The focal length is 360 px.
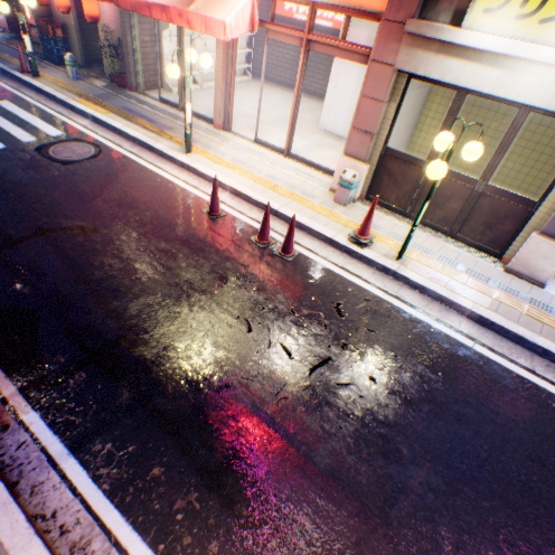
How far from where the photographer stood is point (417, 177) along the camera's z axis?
7751 millimetres

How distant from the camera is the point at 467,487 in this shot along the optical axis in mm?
4060

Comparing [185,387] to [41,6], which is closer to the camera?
[185,387]

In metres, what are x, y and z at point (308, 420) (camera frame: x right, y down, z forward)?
(0.37, 1.79, 4.36)

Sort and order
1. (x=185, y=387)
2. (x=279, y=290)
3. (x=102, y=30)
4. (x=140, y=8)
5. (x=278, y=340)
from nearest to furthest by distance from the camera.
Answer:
(x=185, y=387), (x=278, y=340), (x=279, y=290), (x=140, y=8), (x=102, y=30)

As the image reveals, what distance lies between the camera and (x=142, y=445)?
3760mm

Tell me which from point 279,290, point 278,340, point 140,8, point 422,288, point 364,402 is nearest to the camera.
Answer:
point 364,402

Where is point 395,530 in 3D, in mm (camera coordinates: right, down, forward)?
(1210, 2620, 3566)

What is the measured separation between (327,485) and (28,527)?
2917 millimetres

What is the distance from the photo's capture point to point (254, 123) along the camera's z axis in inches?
464

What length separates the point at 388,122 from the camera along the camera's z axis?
7.57 metres

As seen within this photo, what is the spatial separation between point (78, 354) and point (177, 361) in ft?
4.29

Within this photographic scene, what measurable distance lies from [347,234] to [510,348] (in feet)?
11.3

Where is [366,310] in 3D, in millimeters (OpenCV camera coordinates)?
(1473, 582, 6119)

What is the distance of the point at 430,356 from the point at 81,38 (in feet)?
52.3

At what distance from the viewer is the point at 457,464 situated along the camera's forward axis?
4.25m

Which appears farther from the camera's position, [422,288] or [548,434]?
[422,288]

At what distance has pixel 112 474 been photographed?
3.48m

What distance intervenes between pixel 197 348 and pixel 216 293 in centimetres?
119

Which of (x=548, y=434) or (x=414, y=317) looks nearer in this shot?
(x=548, y=434)

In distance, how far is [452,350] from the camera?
5.72 metres

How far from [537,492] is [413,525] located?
5.45 feet

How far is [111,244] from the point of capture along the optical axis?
6.40 meters
